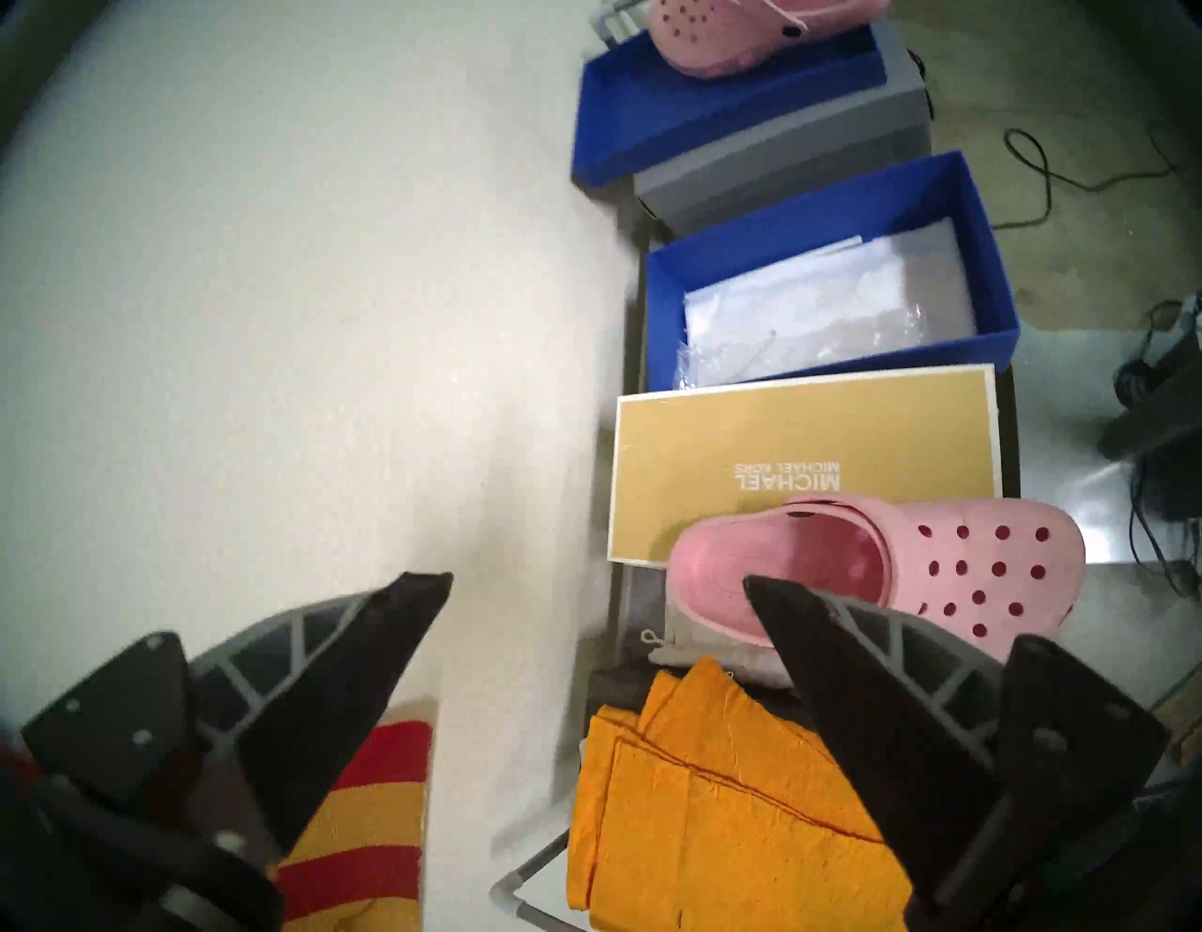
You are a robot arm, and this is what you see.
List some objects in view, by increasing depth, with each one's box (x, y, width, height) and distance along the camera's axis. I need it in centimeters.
- pink clog: [666, 496, 419, 166], 21.1 cm
- red yellow striped cloth: [276, 721, 156, 211], 25.0 cm
- orange folded cloth: [567, 658, 343, 274], 27.3 cm
- open blue box: [646, 152, 373, 239], 35.4 cm
- gray shoe box: [634, 20, 297, 216], 36.3 cm
- tan Michael Kors box: [609, 366, 393, 201], 36.8 cm
- white tissue paper: [677, 219, 299, 169], 41.0 cm
- open blue box: [572, 26, 314, 161], 45.5 cm

